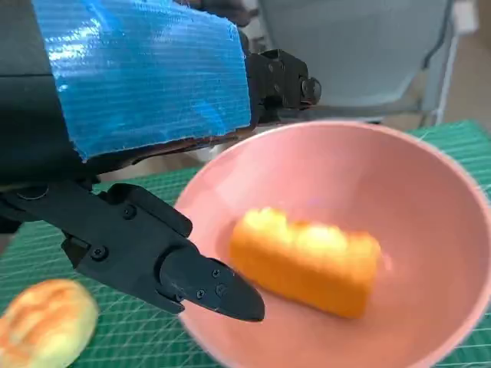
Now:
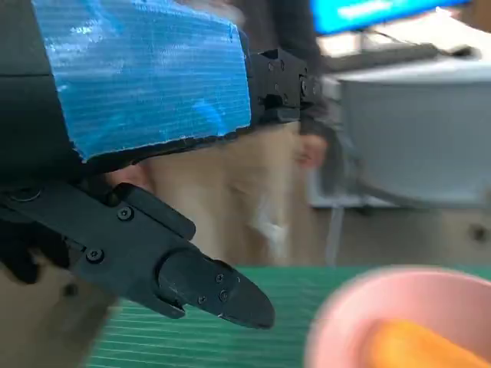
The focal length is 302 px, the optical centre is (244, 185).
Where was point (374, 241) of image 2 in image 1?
hidden
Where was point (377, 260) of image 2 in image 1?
hidden
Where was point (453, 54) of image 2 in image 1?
out of view
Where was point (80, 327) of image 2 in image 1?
hidden
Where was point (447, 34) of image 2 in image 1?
out of view
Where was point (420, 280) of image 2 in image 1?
[279, 137]
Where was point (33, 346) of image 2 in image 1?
out of view
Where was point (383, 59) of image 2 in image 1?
out of view
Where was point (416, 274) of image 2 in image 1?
[275, 132]
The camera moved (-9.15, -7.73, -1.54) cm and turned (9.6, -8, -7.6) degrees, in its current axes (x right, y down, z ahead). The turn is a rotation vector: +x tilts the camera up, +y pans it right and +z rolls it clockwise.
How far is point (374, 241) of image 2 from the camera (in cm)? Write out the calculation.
Match in image 1: hidden, so can't triangulate
Depth ~ 153.0 cm
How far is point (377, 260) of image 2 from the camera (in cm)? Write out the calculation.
Match in image 1: hidden, so can't triangulate
Depth ~ 142.6 cm
